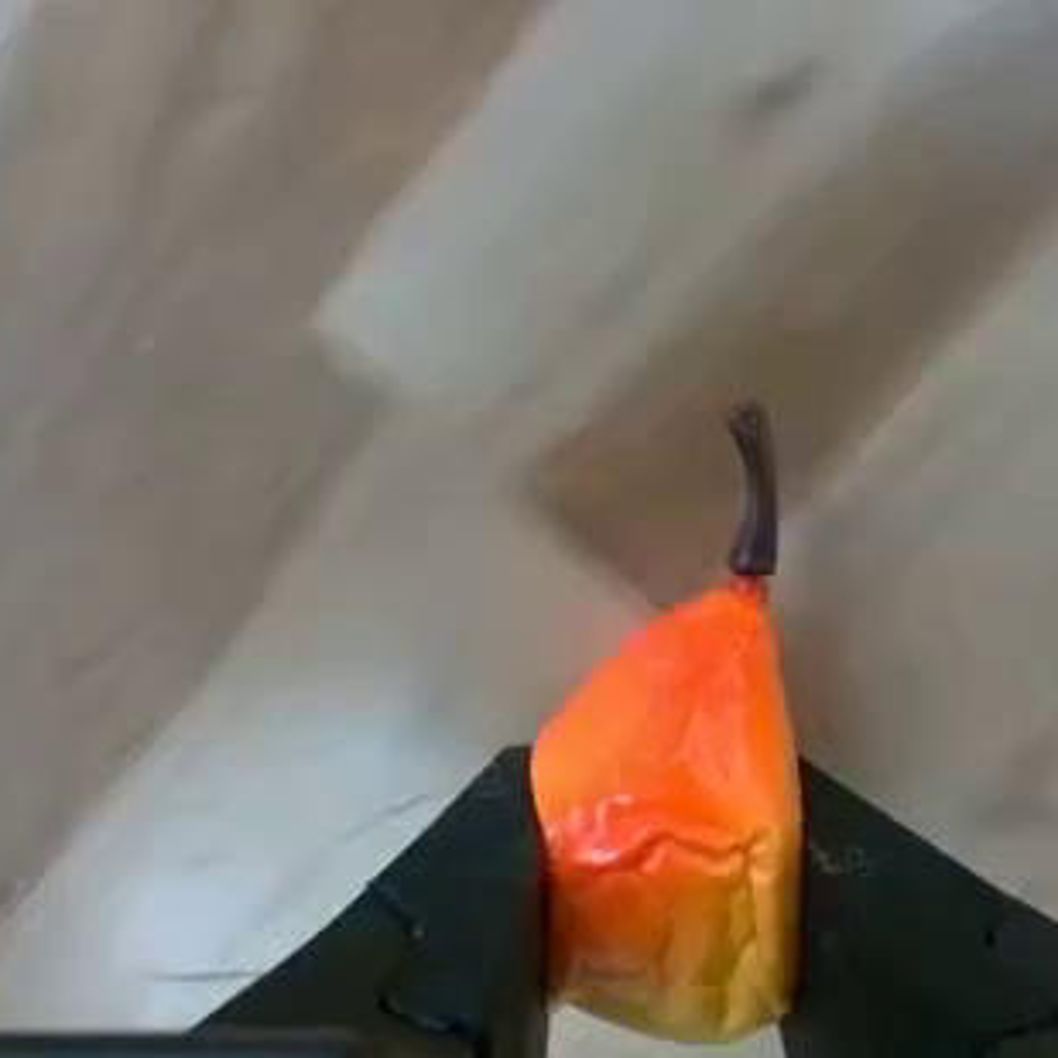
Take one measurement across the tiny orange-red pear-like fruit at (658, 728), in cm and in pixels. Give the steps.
True size ≈ 2.1 cm
Edges: (534, 739), (790, 718)
Size in the image = sqrt((790 - 534)^2 + (739 - 718)^2) = 257 px
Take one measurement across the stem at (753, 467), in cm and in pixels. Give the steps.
True size ≈ 1.6 cm
Edges: (753, 402), (753, 580)
Size in the image = 580 - 402 = 178 px
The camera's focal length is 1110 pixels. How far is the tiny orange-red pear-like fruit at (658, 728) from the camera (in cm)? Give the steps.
Distance = focal length * true size / size in the image = 1110 * 2.1 / 257 = 9.1 cm
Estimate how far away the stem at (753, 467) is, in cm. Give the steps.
Distance = focal length * true size / size in the image = 1110 * 1.6 / 178 = 10.0 cm
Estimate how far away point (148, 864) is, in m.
0.118
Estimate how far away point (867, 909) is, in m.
0.074
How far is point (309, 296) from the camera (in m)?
0.098
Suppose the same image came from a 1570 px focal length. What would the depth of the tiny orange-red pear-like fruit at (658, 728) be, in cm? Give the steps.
Distance = focal length * true size / size in the image = 1570 * 2.1 / 257 = 12.8 cm
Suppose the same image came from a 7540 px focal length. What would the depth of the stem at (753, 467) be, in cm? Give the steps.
Distance = focal length * true size / size in the image = 7540 * 1.6 / 178 = 67.8 cm
